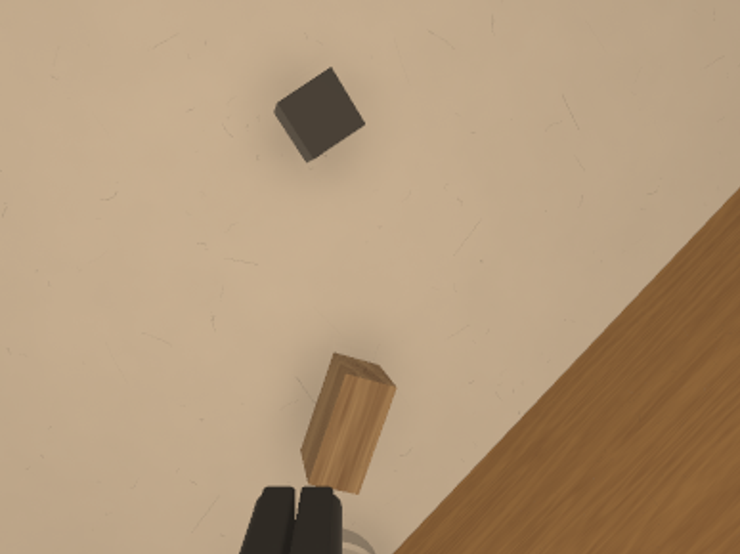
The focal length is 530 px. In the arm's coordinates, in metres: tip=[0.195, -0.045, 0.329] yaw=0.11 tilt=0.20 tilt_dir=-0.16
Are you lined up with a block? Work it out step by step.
Block: at (347, 423)
Where the gripper would land: (259, 291)
Error right in the image ≈ 0.051 m
Error up in the image ≈ -0.080 m
Image right, in the arm's axes = (cos(yaw), sin(yaw)) = (cos(0.11), sin(0.11)) = (0.994, 0.110)
Image up, in the arm's axes = (-sin(yaw), cos(yaw)) = (-0.110, 0.994)
Move = error right × image right + error up × image up = 0.051 × (0.994, 0.110) + (-0.080) × (-0.110, 0.994) = (0.059, -0.074) m
New position = tip + move = (0.195, -0.045) + (0.059, -0.074) = (0.254, -0.119) m
Length of the move = √(0.059² + (-0.074)²) = 0.095 m
Lined up (within 0.02 m)? 0.095 ≥ 0.02, so no
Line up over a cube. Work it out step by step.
Cube: at (318, 115)
Where the gripper would land: (259, 291)
Error right in the image ≈ 0.036 m
Error up in the image ≈ 0.110 m
Image right, in the arm's axes = (cos(yaw), sin(yaw)) = (cos(0.11), sin(0.11)) = (0.994, 0.110)
Image up, in the arm's axes = (-sin(yaw), cos(yaw)) = (-0.110, 0.994)
Move = error right × image right + error up × image up = 0.036 × (0.994, 0.110) + 0.110 × (-0.110, 0.994) = (0.024, 0.113) m
New position = tip + move = (0.195, -0.045) + (0.024, 0.113) = (0.219, 0.068) m
Length of the move = √(0.024² + 0.113²) = 0.116 m
Lined up before the move (within 0.02 m)? 0.116 ≥ 0.02, so no
